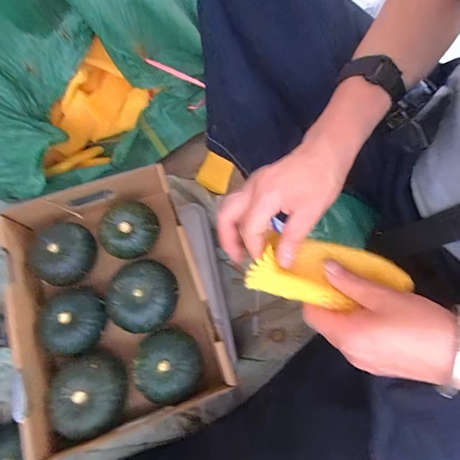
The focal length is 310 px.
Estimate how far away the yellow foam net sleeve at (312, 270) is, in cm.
28.8
